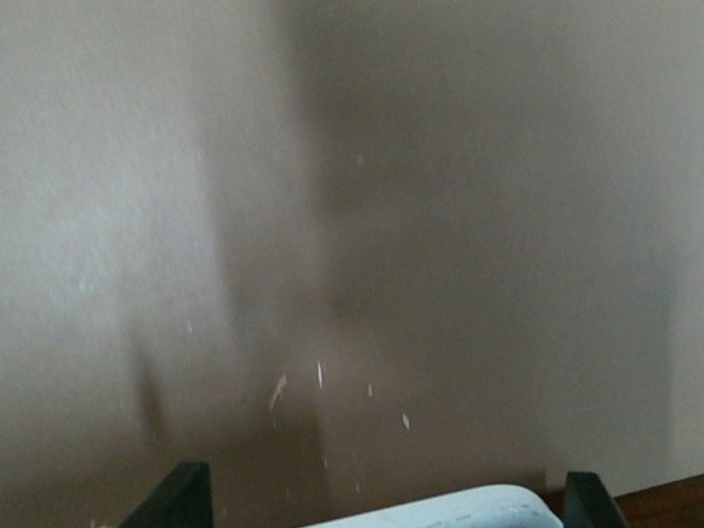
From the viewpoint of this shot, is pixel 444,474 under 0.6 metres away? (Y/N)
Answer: Y
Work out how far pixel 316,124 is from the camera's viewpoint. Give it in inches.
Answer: Around 10.6 inches.
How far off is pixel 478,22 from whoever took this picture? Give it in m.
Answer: Estimated at 0.270 metres.
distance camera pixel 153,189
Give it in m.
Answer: 0.264 metres, roughly.
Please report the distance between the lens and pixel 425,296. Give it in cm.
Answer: 28.8 centimetres or so.
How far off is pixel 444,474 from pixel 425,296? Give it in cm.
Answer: About 9.6 centimetres.
